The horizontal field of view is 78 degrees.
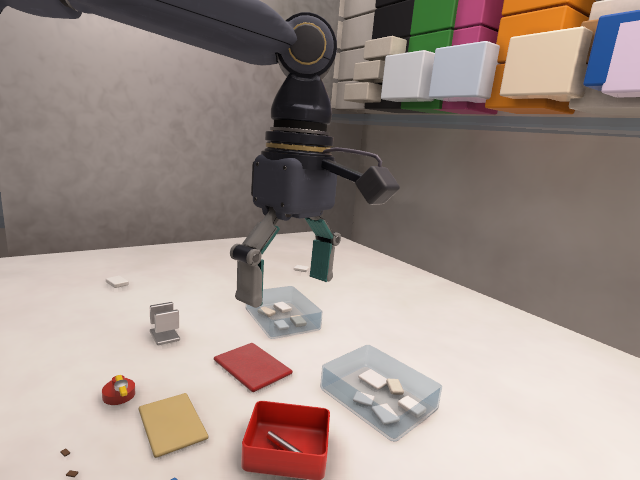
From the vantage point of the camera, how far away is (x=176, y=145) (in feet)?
5.90

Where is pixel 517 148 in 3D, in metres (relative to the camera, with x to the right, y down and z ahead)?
(0.844, -0.391, 1.686)

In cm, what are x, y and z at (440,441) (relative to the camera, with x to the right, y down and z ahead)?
(19.7, 32.9, 64.5)

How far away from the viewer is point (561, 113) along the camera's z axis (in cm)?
140.0

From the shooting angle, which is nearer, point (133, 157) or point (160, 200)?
point (133, 157)

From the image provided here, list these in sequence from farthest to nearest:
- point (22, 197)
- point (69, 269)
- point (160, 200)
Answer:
point (160, 200), point (22, 197), point (69, 269)

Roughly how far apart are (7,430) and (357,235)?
2.14 meters

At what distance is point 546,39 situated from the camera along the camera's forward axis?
1.18m

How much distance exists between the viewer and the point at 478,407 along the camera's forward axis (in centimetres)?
73.8

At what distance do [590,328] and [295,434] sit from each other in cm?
139.5

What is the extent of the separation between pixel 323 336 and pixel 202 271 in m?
0.54

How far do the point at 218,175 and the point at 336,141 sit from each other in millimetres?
741

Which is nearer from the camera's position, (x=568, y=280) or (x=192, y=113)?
(x=568, y=280)

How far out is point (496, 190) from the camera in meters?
1.78

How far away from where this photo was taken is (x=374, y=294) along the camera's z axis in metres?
1.23

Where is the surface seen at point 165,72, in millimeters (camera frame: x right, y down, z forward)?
(-664, -720, 1697)

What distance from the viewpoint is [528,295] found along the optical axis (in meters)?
1.70

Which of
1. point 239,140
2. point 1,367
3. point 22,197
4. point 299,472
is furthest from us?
point 239,140

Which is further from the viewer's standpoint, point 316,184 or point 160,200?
point 160,200

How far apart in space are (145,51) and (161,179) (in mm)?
531

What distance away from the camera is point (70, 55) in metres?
1.50

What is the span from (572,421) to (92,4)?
3.024 feet

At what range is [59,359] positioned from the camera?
30.43 inches
